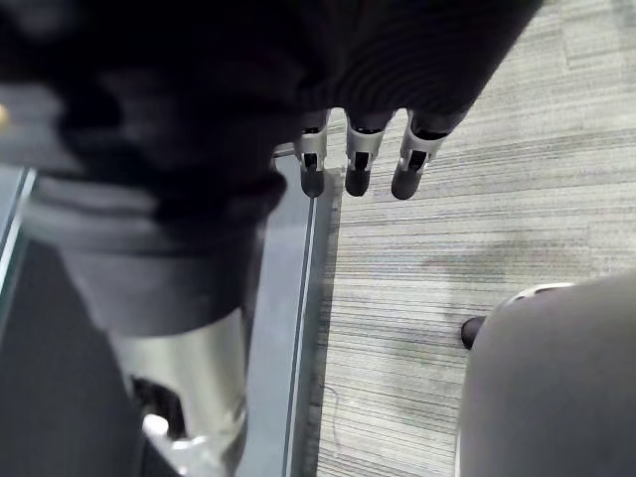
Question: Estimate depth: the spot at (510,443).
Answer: 11.9 centimetres

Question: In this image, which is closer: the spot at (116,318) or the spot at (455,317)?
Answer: the spot at (116,318)

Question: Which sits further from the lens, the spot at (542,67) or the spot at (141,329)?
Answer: the spot at (542,67)

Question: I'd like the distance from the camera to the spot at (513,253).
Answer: 55.3 centimetres

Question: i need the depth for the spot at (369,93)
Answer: 7.5 centimetres

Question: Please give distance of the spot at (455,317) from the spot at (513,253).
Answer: 15.6 centimetres

